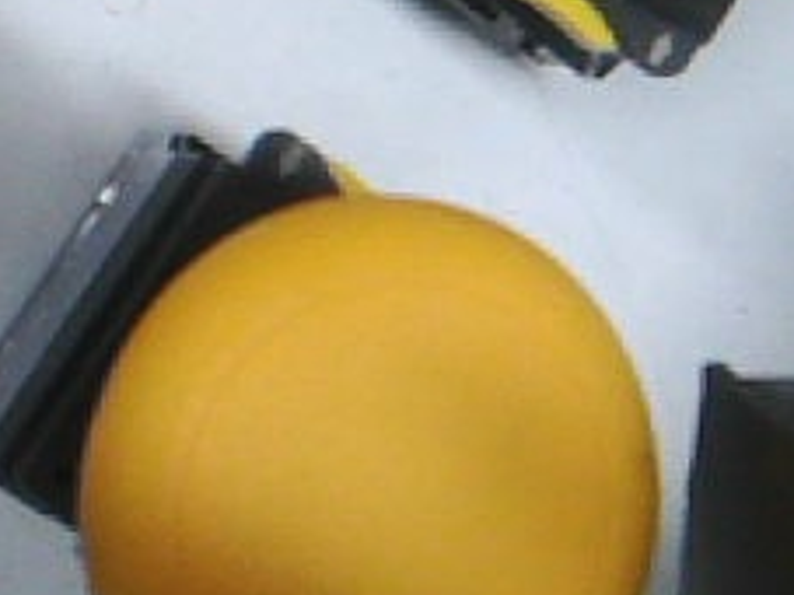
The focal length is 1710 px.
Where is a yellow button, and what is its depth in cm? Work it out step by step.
Position in the image: (369, 502)
Edge pixels: (82, 500), (655, 500)
Size in pixels = 655 - 82 = 573 px
Actual size ≈ 3.7 cm
Depth = focal length * actual size / size in pixels = 1710 * 3.7 / 573 = 11.0 cm
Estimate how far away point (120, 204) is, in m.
0.160
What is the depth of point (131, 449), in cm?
10.5
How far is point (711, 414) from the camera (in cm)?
12.4
